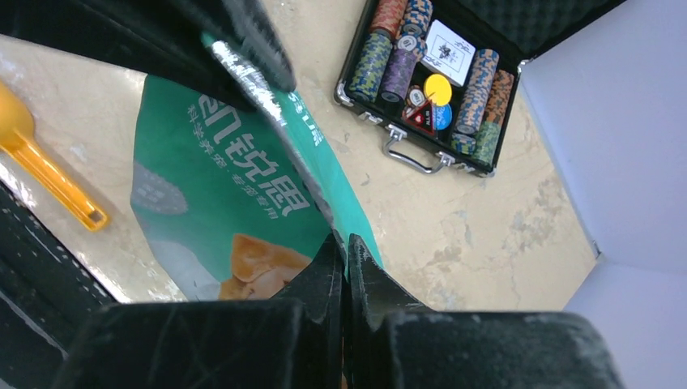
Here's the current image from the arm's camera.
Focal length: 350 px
The yellow scoop at pixel (18,142), left or right of the fingertips, and how much? A rough figure will do. Answer: Left: 13 in
